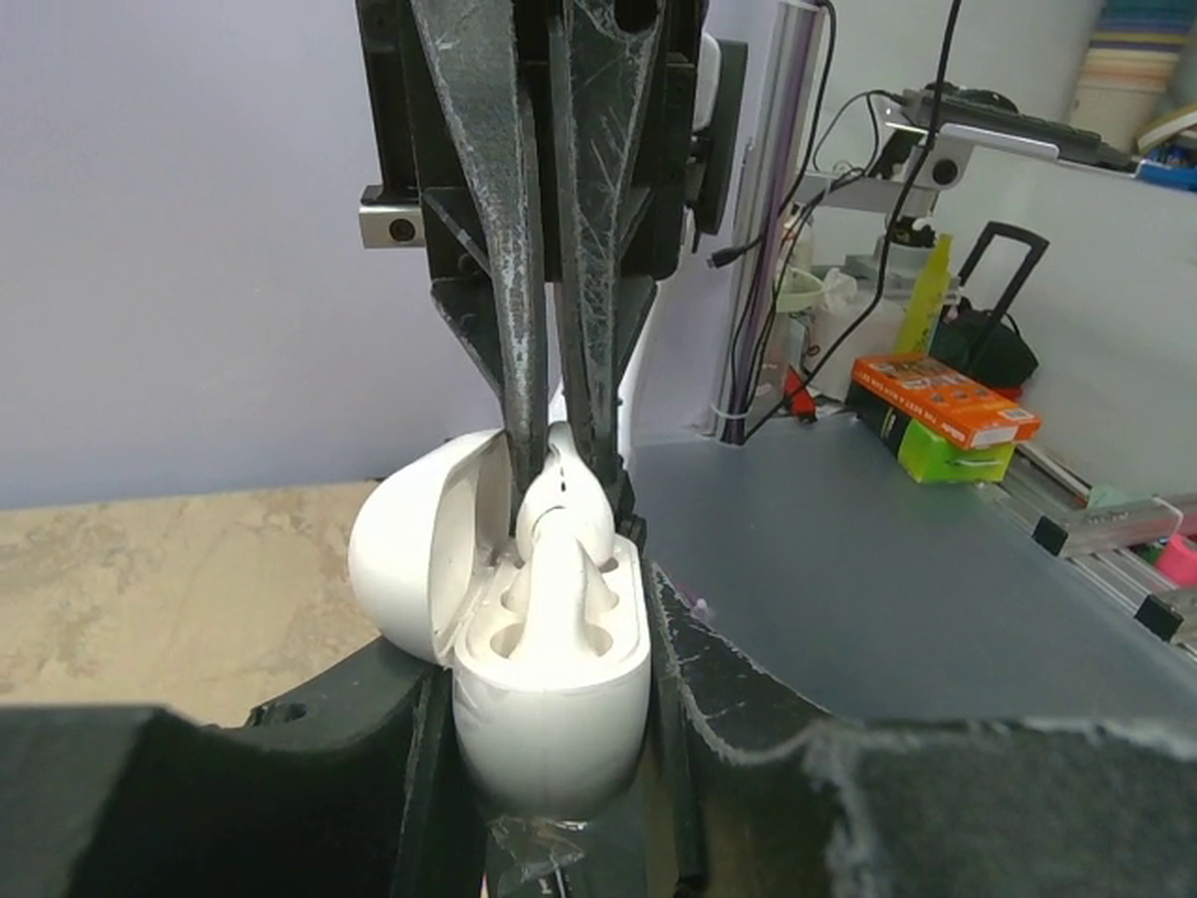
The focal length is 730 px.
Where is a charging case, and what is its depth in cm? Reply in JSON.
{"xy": [533, 616], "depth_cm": 8.9}
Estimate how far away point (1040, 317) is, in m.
2.480
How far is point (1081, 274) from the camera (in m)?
2.343
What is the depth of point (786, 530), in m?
0.666
